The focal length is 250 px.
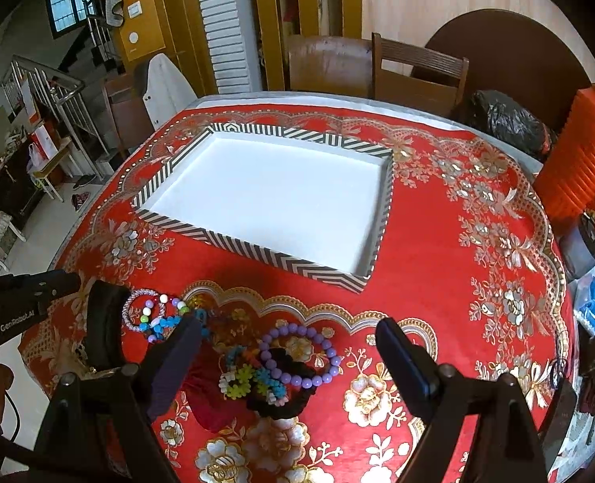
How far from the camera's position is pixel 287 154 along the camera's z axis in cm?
38.4

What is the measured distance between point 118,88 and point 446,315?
4.478 feet

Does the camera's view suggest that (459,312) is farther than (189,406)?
Yes

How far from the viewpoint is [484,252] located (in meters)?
0.27

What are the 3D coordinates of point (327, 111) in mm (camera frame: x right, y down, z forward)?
(70, -297, 496)

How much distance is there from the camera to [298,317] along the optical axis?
0.23 m

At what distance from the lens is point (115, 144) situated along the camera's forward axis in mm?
1740

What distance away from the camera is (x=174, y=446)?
149mm

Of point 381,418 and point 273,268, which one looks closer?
point 381,418

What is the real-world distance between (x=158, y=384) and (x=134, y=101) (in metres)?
1.21

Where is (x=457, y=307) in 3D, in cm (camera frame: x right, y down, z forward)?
(18.3, 7.2, 22.7)

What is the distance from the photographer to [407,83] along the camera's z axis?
71.4 cm

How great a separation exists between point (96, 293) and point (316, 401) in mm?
270

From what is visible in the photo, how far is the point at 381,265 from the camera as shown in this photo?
263 millimetres

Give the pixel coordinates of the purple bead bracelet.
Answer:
(298, 356)

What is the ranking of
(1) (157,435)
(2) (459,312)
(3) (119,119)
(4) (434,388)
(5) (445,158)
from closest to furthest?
1. (4) (434,388)
2. (1) (157,435)
3. (2) (459,312)
4. (5) (445,158)
5. (3) (119,119)

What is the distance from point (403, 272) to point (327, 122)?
0.35 meters

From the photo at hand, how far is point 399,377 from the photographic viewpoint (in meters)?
0.08
